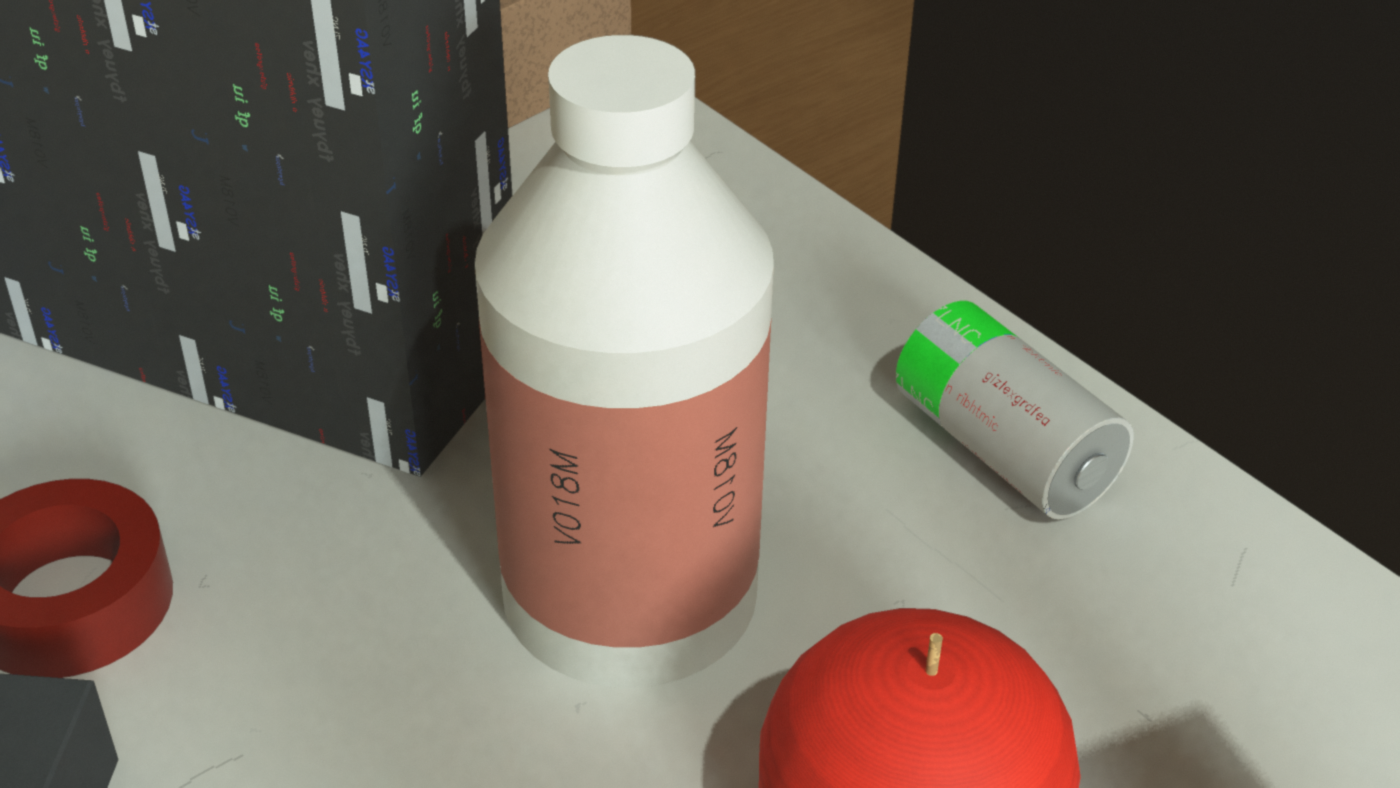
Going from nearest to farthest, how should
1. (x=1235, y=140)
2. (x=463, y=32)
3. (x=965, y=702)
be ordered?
(x=965, y=702) < (x=463, y=32) < (x=1235, y=140)

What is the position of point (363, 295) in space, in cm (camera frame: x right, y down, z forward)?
(-8.6, -2.5, 47.2)

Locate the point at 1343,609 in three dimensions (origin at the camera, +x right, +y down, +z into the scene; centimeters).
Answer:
(16.7, 5.6, 47.7)

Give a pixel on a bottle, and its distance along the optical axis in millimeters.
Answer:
[626,379], 388 millimeters

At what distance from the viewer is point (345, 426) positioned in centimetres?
50.9

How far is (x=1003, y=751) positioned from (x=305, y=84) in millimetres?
221

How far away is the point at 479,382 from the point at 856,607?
129 millimetres

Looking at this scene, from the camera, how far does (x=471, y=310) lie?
1.667ft

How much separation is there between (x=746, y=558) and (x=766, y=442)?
0.078 metres

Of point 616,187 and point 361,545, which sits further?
point 361,545

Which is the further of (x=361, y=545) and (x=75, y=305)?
(x=75, y=305)

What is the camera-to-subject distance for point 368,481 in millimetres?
508

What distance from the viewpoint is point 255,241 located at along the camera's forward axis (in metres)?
0.477

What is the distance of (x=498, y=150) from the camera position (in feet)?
1.624

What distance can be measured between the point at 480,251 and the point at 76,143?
143 mm

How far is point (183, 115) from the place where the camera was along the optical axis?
45.9 centimetres

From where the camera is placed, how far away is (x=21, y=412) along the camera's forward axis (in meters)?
0.527

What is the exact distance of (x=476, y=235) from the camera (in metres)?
0.498
